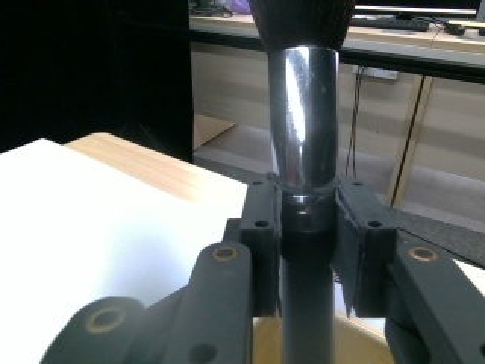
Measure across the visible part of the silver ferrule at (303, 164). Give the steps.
Physical size: about 4.6 cm
Opposite edges: (303, 47), (303, 228)
Size in the image = 228 - 47 = 181 px
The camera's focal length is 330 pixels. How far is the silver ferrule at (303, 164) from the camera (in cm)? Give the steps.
Distance from the camera = focal length * physical size / size in the image = 330 * 4.6 / 181 = 8.4 cm
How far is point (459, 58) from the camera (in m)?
0.848
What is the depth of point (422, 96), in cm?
121.8
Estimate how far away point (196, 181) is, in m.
0.492
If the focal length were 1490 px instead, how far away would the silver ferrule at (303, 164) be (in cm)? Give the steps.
Distance from the camera = focal length * physical size / size in the image = 1490 * 4.6 / 181 = 37.9 cm
